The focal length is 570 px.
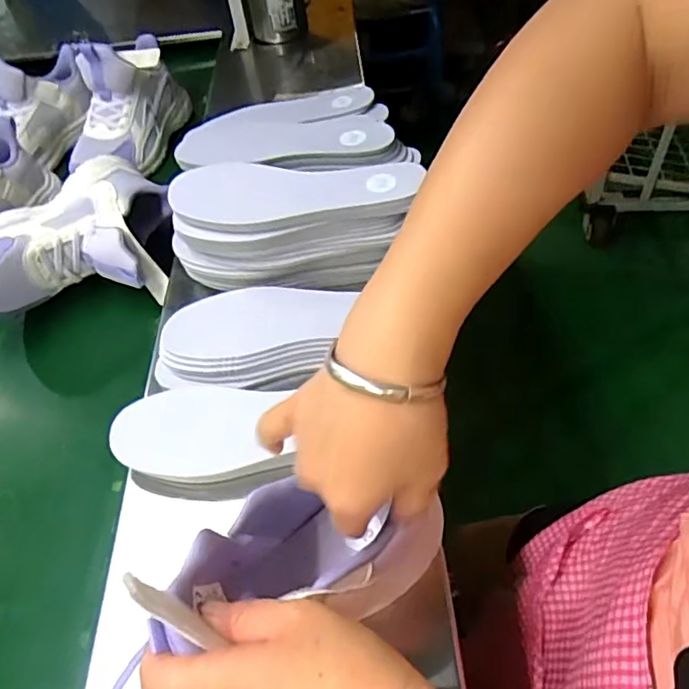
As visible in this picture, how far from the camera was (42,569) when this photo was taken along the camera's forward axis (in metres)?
0.444

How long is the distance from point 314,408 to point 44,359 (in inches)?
17.13

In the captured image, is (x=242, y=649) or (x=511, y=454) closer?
(x=242, y=649)

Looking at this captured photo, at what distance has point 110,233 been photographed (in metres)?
0.567

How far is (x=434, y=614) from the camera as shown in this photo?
1.602 feet

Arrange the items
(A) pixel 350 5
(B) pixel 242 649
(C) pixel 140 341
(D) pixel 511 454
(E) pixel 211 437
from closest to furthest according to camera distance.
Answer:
(B) pixel 242 649 → (E) pixel 211 437 → (C) pixel 140 341 → (A) pixel 350 5 → (D) pixel 511 454

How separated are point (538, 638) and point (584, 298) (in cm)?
103.3

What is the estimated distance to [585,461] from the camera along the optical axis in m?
1.267

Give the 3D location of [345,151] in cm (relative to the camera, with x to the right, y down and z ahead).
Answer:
(0.1, -18.7, 55.0)

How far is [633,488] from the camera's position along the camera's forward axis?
18.36 inches

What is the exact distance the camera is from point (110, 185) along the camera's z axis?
0.623 m

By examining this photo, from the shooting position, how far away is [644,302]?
1325 millimetres

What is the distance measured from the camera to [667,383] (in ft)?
4.253

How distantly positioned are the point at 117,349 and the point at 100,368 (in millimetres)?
27

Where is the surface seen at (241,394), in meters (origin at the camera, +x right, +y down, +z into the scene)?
(-0.083, 0.040, 0.458)

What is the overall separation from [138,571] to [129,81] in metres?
0.625

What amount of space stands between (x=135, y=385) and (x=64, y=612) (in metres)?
0.210

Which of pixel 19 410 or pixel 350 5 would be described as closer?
pixel 19 410

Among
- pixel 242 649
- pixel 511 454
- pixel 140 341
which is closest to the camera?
pixel 242 649

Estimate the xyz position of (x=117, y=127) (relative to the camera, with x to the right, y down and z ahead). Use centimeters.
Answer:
(-30.4, -29.2, 76.2)

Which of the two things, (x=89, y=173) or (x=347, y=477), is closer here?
(x=347, y=477)

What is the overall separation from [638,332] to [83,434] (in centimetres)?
121.3

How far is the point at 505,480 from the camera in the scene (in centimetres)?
125.3
